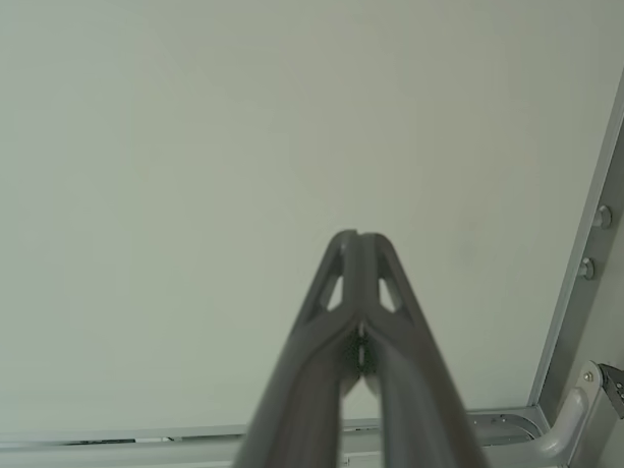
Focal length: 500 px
- Say how much deeper the spot at pixel (105, 350) sits than the spot at pixel (32, 115). Answer in cm. Roughly is fine.
= 20
- Ranking the spot at pixel (440, 13) and the spot at pixel (445, 181) by distance from the camera, which comes out farther?
= spot at pixel (445, 181)
- Guess how far the spot at pixel (285, 131) is from the lens. Answer in cm. Roughly is fine.
= 64
